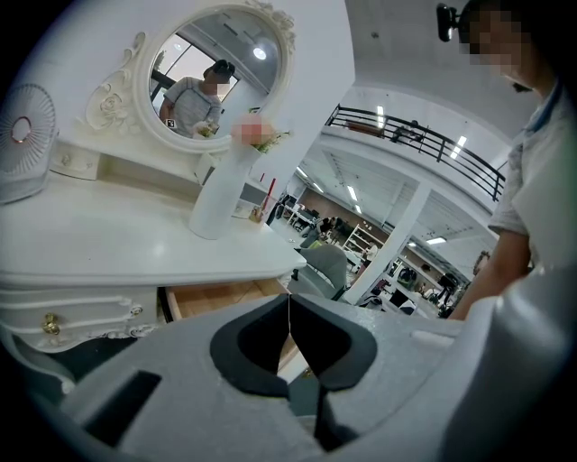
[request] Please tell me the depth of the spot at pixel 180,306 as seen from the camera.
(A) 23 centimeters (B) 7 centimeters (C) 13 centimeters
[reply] A
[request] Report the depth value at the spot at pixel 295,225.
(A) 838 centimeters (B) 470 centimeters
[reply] B
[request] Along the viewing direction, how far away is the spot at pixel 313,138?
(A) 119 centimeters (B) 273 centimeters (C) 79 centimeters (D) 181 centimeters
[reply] C
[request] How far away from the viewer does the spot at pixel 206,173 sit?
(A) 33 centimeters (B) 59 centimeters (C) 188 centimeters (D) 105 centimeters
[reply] A
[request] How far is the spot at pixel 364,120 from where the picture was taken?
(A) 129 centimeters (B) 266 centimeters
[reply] B
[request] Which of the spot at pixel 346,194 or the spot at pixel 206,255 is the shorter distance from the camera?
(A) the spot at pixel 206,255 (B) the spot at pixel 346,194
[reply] A
